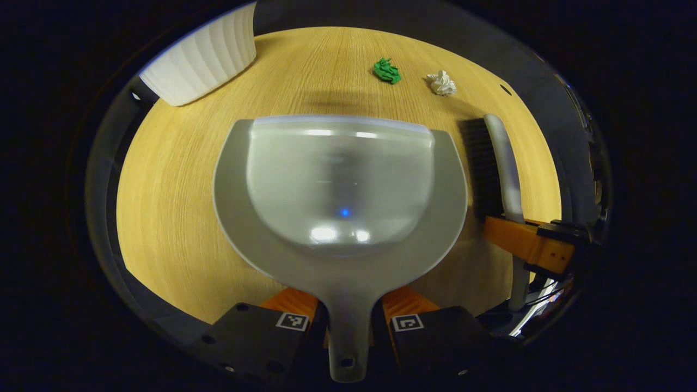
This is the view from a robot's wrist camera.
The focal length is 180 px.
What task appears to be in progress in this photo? It appears that crumpled scraps are about to be swept into a dustpan with a brush.
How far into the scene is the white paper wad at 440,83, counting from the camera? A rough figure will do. about 15 cm
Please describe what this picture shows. A wide-angle view shows a light grey dustpan held by a gripper above a wooden tabletop, with a brush held by an orange gripper on the right, two crumpled scraps, one green and one white, and a white ridged container at the upper left.
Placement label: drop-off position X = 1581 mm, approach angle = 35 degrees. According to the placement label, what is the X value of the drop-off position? The X value of the drop-off position is 1581 mm.
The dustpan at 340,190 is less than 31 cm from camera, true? yep
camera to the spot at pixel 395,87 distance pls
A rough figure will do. about 16 cm
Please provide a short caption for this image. Robotic grippers hold a dustpan and a brush over a wooden table with crumpled scraps.
